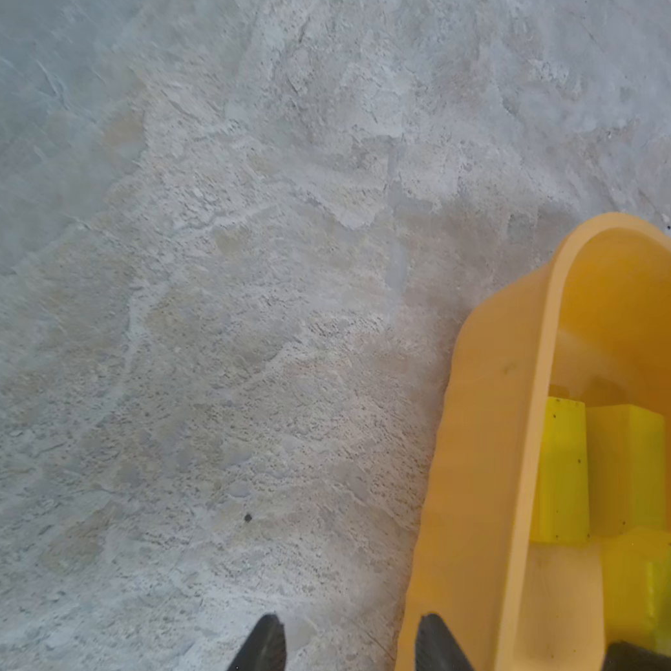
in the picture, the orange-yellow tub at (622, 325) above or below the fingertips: above
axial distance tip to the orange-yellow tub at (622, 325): 144 millimeters
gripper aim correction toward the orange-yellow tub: right 136 millimeters; up 13 millimeters
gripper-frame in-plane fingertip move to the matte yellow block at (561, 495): right 91 millimeters; down 38 millimeters
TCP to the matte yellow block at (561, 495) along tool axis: 85 millimeters
